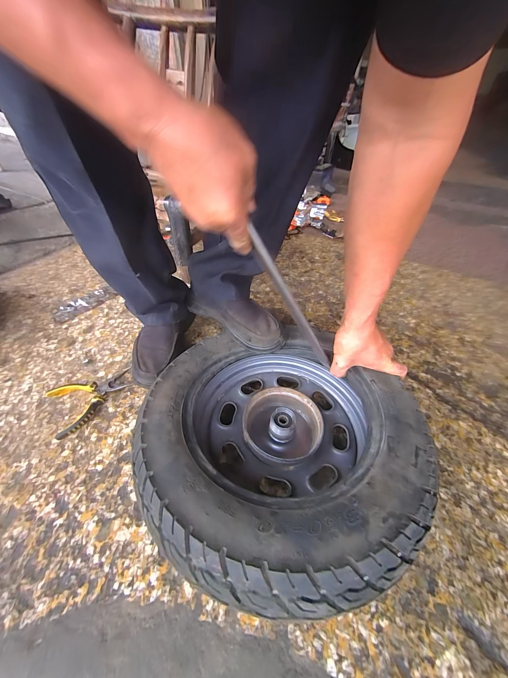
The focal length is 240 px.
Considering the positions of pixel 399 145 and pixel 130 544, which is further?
pixel 130 544

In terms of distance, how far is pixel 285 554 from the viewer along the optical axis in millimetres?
210

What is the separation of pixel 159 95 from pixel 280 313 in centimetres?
51.6

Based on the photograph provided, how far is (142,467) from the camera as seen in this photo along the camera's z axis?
269mm

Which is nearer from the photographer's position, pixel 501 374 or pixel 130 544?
pixel 130 544

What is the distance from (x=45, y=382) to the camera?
0.49 m

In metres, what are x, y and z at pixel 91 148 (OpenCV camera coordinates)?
(-0.184, -0.216, 0.273)

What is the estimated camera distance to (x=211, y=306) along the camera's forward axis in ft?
1.60

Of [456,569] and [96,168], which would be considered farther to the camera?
[456,569]

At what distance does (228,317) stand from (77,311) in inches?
17.91

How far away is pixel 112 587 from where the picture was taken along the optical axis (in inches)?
11.82

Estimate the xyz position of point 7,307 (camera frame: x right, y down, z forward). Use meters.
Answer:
(-0.652, -0.082, 0.640)

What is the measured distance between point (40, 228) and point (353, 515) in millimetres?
1174

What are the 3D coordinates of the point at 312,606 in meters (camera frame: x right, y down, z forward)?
(0.048, 0.218, 0.197)

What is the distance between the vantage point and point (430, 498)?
0.24m

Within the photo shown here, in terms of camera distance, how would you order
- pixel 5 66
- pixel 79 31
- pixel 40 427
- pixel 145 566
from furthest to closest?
pixel 40 427, pixel 145 566, pixel 5 66, pixel 79 31

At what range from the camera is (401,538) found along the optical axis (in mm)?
217

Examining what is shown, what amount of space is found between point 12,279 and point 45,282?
0.345 feet

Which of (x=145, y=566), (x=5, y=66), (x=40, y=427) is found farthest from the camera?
(x=40, y=427)

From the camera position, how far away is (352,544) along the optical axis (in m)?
0.21

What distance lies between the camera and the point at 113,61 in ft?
0.51

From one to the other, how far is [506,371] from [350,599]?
59.1 cm

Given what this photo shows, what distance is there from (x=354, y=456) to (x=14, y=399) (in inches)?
24.46
